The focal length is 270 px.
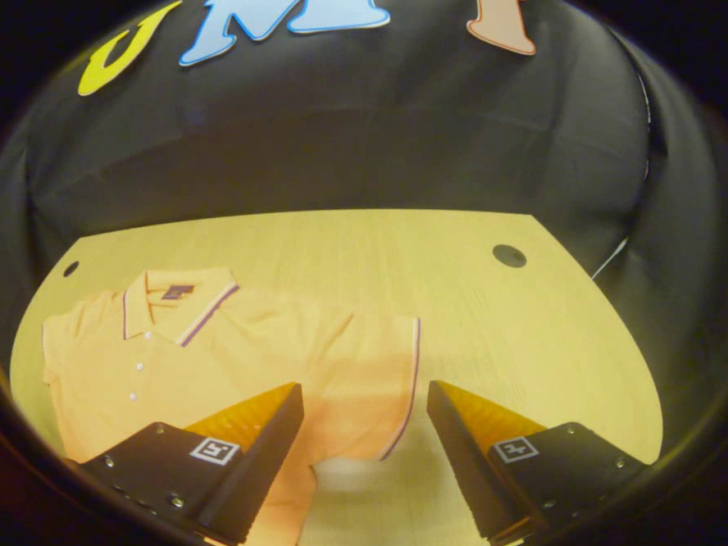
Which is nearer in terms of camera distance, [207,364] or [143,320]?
[207,364]

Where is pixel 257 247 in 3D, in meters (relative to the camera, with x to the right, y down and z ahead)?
(-0.157, -0.043, 0.361)

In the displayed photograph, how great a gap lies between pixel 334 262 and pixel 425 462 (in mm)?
270

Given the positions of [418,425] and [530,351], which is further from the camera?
[530,351]

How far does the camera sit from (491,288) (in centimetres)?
28.8

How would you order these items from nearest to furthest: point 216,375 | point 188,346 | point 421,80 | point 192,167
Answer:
point 216,375 → point 188,346 → point 421,80 → point 192,167

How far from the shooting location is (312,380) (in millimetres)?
192

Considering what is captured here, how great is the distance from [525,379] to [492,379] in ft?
0.11

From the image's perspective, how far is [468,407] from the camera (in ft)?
0.35

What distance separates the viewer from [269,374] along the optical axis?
19.4cm

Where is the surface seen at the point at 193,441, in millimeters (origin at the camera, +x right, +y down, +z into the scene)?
(-62, 69, 61)

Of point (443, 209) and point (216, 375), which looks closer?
point (216, 375)

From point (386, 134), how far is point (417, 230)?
0.18 m

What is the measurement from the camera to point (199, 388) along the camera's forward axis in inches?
6.69

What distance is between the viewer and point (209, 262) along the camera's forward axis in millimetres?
329

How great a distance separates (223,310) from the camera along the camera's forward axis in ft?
0.83

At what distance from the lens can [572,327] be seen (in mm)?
227

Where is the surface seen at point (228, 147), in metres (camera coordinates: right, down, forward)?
(-0.225, -0.235, 0.348)

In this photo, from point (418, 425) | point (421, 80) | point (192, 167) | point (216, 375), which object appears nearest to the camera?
point (418, 425)

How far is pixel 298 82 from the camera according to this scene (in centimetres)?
28.9

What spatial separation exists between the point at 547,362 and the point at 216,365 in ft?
1.01

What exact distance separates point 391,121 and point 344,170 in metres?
0.12

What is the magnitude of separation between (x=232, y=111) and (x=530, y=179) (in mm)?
556
